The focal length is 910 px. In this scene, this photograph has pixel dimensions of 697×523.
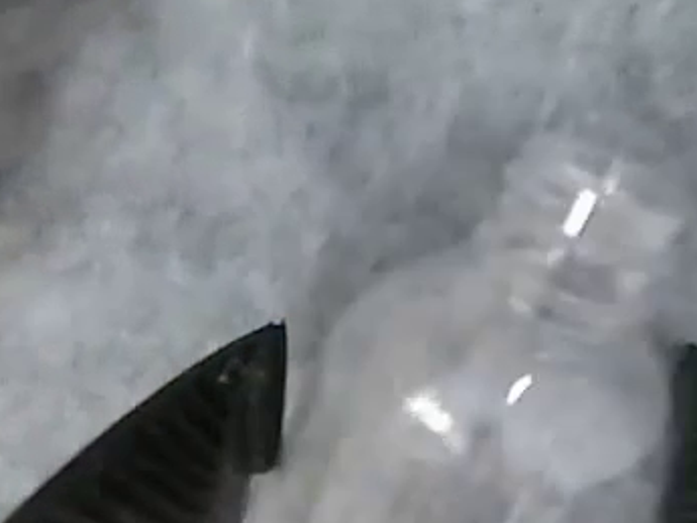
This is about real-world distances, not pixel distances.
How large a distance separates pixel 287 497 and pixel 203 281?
0.034 meters

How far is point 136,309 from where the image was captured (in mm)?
128

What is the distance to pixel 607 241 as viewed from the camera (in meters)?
0.118

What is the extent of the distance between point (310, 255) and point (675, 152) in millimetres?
49

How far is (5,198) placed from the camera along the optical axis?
122mm

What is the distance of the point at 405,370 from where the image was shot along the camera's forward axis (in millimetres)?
124

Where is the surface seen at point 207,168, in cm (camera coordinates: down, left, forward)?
(-1.2, 1.8, 11.9)

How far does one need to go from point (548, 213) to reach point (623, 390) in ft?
0.085

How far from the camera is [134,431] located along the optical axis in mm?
105

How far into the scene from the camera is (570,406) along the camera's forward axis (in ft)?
0.402

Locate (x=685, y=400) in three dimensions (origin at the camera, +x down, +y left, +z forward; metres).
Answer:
(0.017, -0.041, 0.111)

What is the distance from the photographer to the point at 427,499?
0.430ft

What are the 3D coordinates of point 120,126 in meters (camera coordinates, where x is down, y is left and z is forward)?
(-0.017, 0.029, 0.117)

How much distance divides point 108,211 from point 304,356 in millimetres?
33

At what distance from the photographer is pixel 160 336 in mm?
130

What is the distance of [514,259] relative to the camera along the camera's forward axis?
0.120 meters

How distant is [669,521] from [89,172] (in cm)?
8.1

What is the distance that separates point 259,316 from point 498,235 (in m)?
0.035
